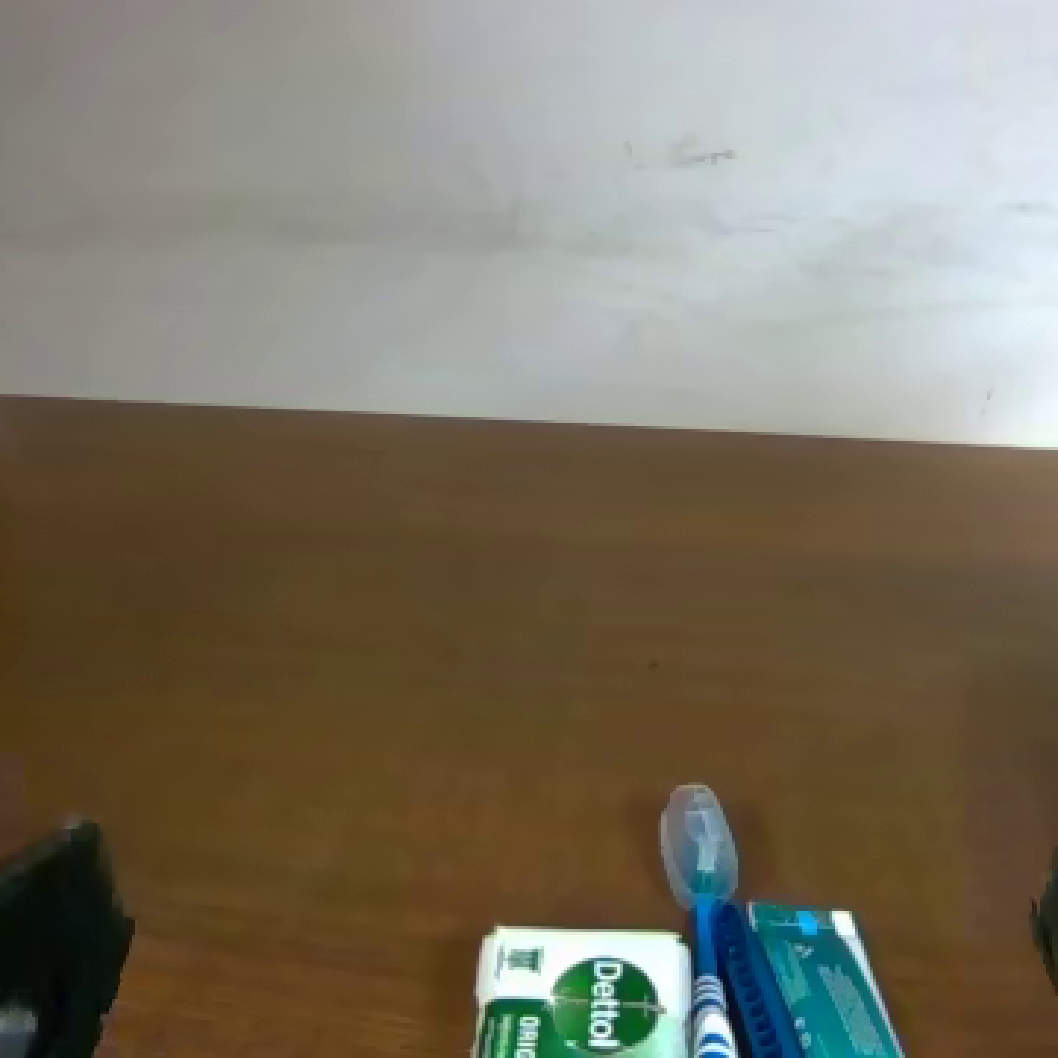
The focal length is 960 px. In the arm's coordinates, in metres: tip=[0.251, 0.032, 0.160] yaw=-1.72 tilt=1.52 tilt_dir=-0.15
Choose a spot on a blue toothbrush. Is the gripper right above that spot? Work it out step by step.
Blue toothbrush: pixel (695, 836)
Where the gripper would land: below the picture
Offset right in the picture ≈ 0.034 m
Offset up in the picture ≈ 0.146 m
Picture right, in the arm's axes = (cos(yaw), sin(yaw)) = (cos(-1.72), sin(-1.72)) = (-0.149, -0.989)
Picture up, in the arm's axes = (-sin(yaw), cos(yaw)) = (0.989, -0.149)
Move = offset right * picture right + offset up * picture up = 0.034 * (-0.149, -0.989) + 0.146 * (0.989, -0.149) = (0.139, -0.055) m
Goal = tip + move = (0.251, 0.032) + (0.139, -0.055) = (0.390, -0.023) m
Distance to move = sqrt(0.139^2 + (-0.055)^2) = 0.149 m
Lined up (within 0.02 m)? 0.149 >= 0.02, so no
